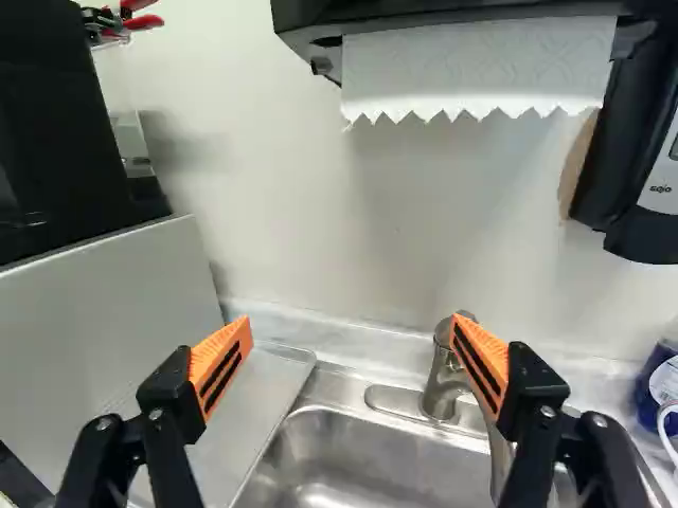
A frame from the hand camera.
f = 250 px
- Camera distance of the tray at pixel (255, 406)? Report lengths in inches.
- 18.1 in.
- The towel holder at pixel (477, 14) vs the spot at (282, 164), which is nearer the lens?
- The towel holder at pixel (477, 14).
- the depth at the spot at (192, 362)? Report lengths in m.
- 0.131 m.
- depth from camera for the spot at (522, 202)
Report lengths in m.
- 0.381 m.
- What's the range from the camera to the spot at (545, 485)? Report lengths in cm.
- 7.9 cm.
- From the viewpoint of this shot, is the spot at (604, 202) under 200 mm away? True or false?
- False.
